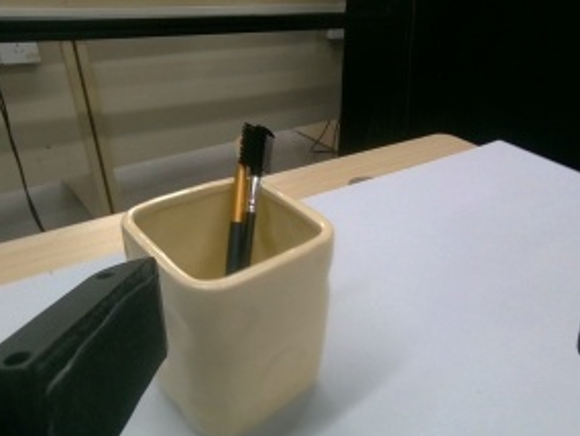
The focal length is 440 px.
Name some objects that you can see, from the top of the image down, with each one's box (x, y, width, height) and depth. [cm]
- makeup brush: [242, 124, 33, 143], 24.4 cm
- makeup brush: [226, 137, 20, 138], 24.1 cm

